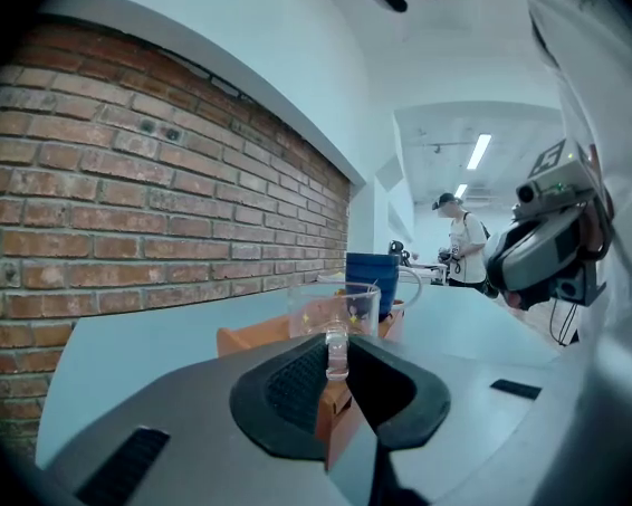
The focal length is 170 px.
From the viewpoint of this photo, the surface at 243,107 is 462 mm away.
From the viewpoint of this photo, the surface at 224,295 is 479 mm away.
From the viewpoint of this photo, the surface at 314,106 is 563 mm away.
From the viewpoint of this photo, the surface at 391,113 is 987 mm away.
